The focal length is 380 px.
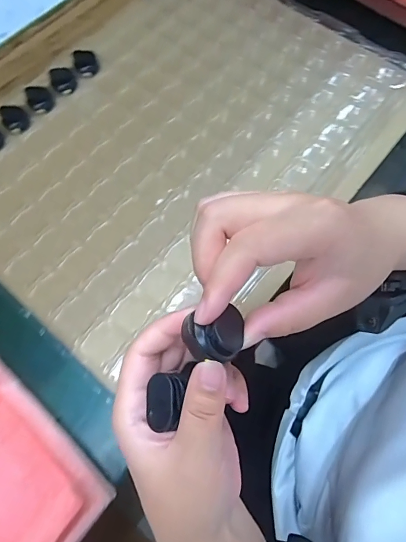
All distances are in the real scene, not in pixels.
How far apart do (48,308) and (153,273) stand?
104mm

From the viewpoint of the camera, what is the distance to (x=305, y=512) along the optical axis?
1.177 feet

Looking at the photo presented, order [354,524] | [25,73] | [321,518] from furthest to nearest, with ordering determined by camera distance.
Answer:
[25,73] → [321,518] → [354,524]

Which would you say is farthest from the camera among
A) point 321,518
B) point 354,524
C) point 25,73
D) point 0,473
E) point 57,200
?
point 25,73

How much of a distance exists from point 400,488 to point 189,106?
0.403 m

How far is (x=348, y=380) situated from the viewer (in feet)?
1.274

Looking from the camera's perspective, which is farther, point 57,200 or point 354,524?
point 57,200

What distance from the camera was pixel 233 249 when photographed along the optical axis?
0.176 meters

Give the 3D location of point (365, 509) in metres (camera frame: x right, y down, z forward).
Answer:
(0.100, 0.147, 0.249)

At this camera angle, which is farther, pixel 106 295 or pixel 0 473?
pixel 106 295

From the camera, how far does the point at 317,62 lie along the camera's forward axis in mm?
466

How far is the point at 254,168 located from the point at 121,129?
0.515ft

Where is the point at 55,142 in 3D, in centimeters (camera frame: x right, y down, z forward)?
(-16.5, -14.4, 40.5)

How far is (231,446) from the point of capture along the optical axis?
9.85 inches

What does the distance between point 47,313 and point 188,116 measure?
270 millimetres

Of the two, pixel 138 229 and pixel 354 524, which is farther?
pixel 138 229

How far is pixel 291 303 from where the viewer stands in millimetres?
195

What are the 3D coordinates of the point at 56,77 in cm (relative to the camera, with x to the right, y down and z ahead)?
(-17.4, -22.9, 42.5)

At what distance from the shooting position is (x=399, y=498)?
0.774ft

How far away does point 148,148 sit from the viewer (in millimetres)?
418

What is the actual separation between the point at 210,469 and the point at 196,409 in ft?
0.098

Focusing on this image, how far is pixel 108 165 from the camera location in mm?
401
